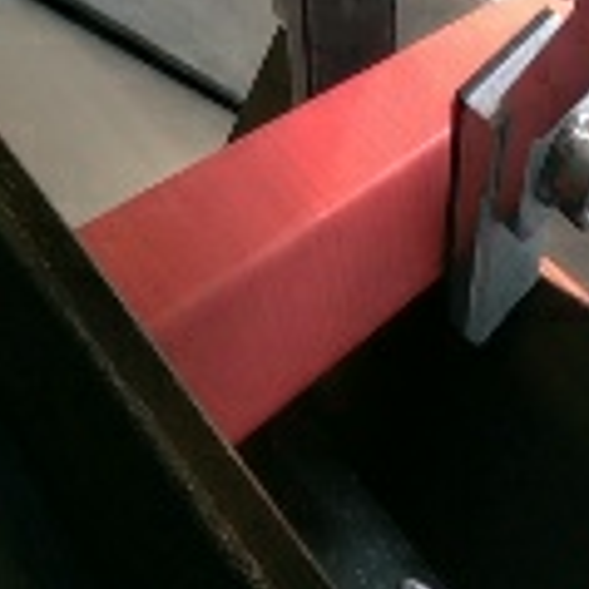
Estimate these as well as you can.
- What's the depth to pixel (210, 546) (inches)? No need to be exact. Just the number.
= 3
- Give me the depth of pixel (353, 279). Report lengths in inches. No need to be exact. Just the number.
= 5
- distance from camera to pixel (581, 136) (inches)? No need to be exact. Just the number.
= 4
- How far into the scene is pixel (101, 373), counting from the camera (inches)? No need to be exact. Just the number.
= 3
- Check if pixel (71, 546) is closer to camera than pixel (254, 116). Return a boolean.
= True
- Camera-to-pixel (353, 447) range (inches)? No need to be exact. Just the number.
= 7
